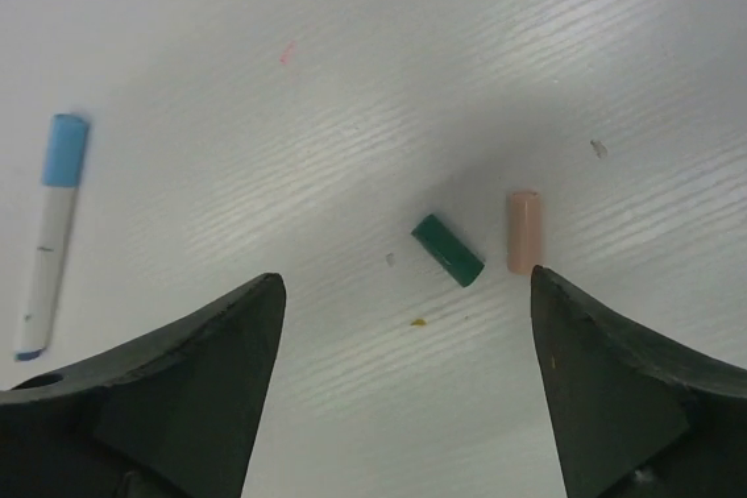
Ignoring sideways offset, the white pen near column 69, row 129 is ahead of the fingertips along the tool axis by 8.8 centimetres.
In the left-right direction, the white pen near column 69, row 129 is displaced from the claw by 14.5 centimetres to the left.
